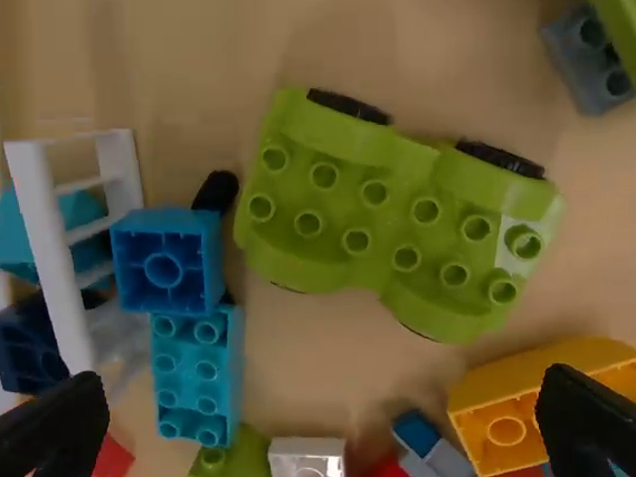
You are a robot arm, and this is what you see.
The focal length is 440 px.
To be level with the yellow-orange block at pixel (524, 382), the gripper must still advance 4.5 cm.
The arm's lateral step to align the jaws with the yellow-orange block at pixel (524, 382) is 7.4 cm to the right.
